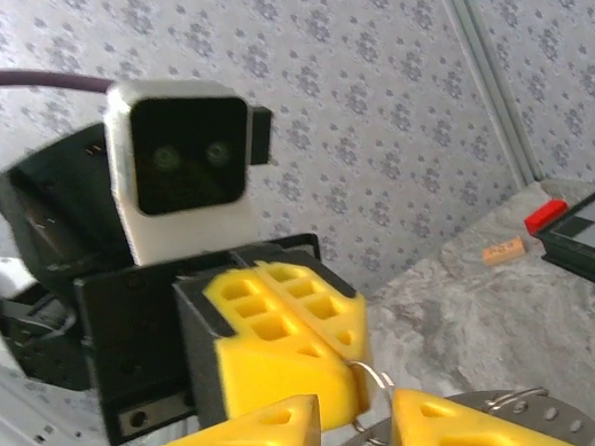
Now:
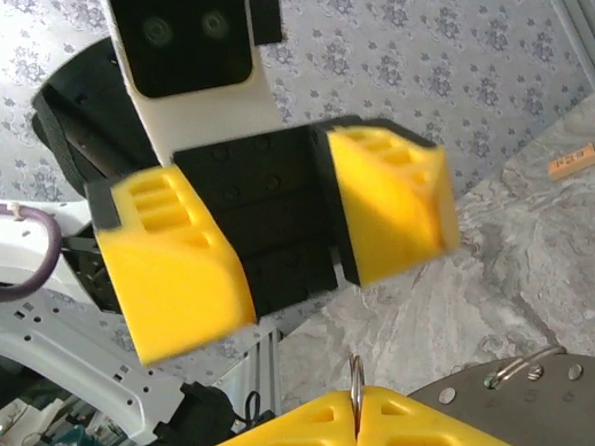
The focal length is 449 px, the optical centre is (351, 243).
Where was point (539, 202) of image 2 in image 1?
[474, 284]
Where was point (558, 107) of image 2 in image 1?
[490, 200]
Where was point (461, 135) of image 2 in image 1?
[405, 216]
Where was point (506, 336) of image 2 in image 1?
hidden
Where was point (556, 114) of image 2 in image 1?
[488, 206]
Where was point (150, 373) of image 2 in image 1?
[78, 434]
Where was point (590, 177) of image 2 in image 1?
[519, 266]
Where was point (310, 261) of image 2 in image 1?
moved
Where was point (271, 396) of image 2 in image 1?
out of view
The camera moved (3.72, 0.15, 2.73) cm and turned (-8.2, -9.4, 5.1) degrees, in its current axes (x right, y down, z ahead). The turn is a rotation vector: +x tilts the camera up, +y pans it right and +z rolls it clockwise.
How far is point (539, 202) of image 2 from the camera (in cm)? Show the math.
In image 1: (474, 284)
Lens distortion: small
Without the rotation = (474, 284) rotated by (8.2, 9.4, -5.1) degrees = (558, 205)
Disparity in x = 558 - 539 = 19 px
Pixels from centre = 558 - 351 = 207 px
Depth = (focal length * move right - pixels from centre * move ahead) / disparity = (449 * 3.72 - 207 * 2.73) / 19 = (1670.28 - 565.11) / 19 = 1105.17 / 19 = 58.2 cm
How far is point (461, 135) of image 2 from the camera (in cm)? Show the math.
In image 1: (405, 216)
Lens distortion: small
Without the rotation = (405, 216) rotated by (8.2, 9.4, -5.1) degrees = (478, 140)
Disparity in x = 478 - 461 = 17 px
Pixels from centre = 478 - 351 = 127 px
Depth = (focal length * move right - pixels from centre * move ahead) / disparity = (449 * 3.72 - 127 * 2.73) / 17 = (1670.28 - 346.71) / 17 = 1323.57 / 17 = 77.9 cm
